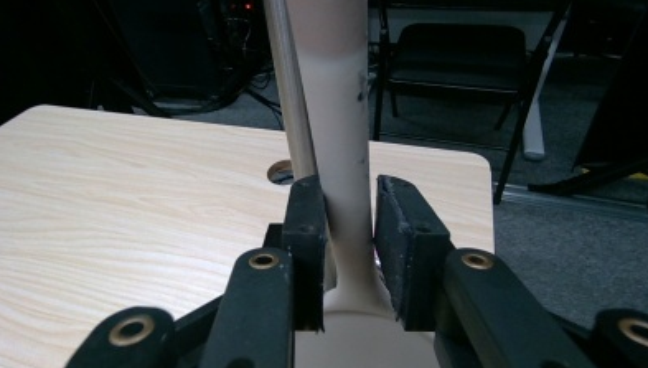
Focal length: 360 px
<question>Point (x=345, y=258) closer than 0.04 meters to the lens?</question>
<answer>nope</answer>
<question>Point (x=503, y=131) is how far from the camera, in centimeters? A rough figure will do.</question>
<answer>145 centimeters</answer>
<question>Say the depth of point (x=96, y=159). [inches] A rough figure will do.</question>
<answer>20 inches</answer>
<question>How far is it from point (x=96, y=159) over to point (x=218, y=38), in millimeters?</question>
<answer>1376 millimeters</answer>
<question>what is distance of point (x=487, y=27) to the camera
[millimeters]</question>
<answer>1180 millimeters</answer>
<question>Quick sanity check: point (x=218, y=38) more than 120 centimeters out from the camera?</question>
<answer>yep</answer>
